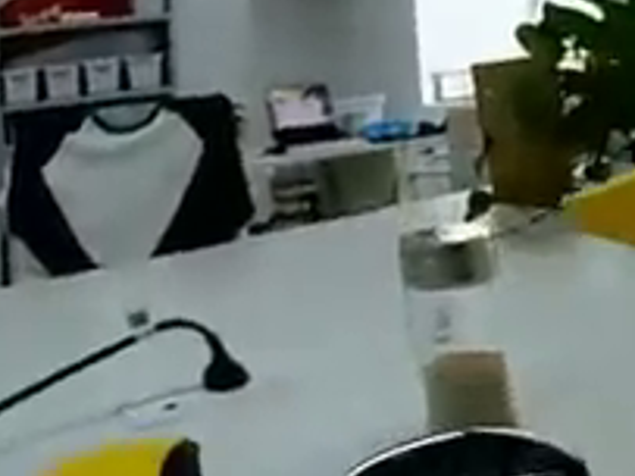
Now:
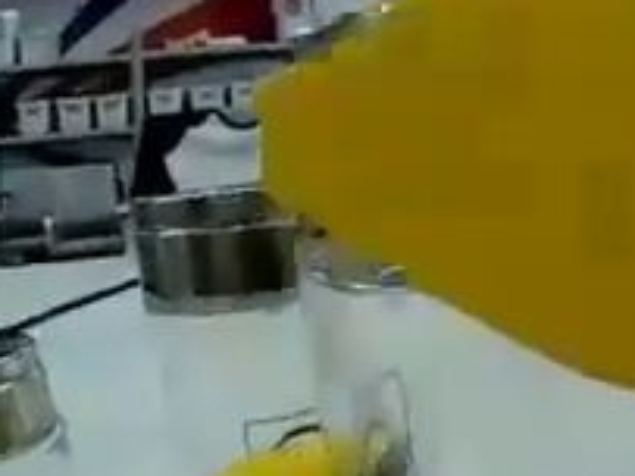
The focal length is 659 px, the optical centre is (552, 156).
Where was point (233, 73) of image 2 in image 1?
[86, 50]
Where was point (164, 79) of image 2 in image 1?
[18, 59]
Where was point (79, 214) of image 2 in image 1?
out of view
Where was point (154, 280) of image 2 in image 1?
out of view
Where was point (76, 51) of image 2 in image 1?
out of view
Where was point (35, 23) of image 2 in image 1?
out of view
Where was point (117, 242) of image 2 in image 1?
out of view
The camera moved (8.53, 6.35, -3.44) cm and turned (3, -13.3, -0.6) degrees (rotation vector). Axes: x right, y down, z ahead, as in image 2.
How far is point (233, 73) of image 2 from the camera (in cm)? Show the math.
Same point in image 1: (86, 50)
Lens distortion: too large to triangulate
Depth by eye ≈ 465.7 cm
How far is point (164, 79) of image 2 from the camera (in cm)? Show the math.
Same point in image 1: (18, 59)
Lens distortion: too large to triangulate
Depth by eye ≈ 440.0 cm
